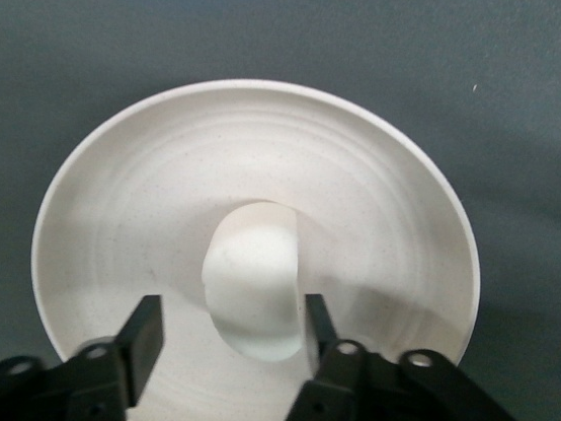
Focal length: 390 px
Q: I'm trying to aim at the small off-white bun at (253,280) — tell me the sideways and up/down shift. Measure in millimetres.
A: 9 millimeters right; 24 millimeters up.
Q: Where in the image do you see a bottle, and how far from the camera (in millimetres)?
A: No bottle visible.
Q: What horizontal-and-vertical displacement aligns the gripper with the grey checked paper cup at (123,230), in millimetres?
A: Can't see any grey checked paper cup.
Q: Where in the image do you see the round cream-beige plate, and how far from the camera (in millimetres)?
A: (114,198), 181 millimeters
